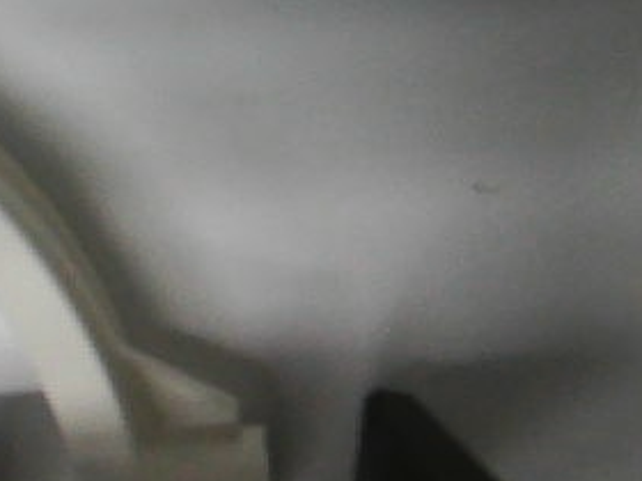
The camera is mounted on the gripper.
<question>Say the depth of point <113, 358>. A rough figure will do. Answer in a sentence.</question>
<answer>Measured from the camera, point <113, 358> is 11 centimetres away.</answer>
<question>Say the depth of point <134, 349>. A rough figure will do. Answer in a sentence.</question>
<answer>Measured from the camera, point <134, 349> is 12 centimetres away.</answer>
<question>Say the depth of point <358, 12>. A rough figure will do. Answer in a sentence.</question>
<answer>Measured from the camera, point <358, 12> is 12 centimetres away.</answer>
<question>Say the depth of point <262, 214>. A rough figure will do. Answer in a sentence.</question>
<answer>Measured from the camera, point <262, 214> is 13 centimetres away.</answer>
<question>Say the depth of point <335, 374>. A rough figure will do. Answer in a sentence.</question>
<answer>Measured from the camera, point <335, 374> is 13 centimetres away.</answer>
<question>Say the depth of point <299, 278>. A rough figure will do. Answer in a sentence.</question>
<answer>Measured from the camera, point <299, 278> is 13 centimetres away.</answer>
